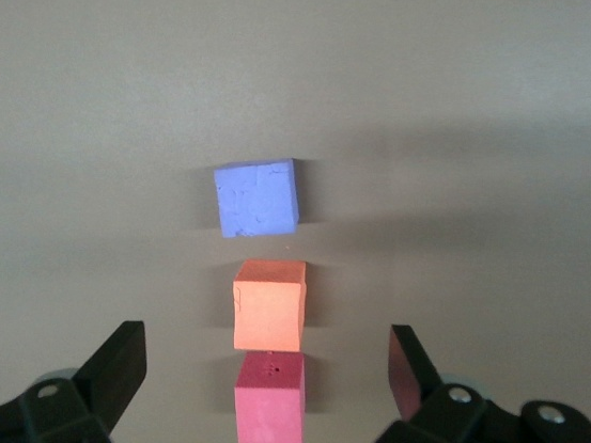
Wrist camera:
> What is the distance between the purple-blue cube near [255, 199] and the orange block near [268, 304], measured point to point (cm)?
9.6
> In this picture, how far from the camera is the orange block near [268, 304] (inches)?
14.4
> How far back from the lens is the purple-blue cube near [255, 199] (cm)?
34.4
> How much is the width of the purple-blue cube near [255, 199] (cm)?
6.5
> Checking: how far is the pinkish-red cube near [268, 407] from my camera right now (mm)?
376
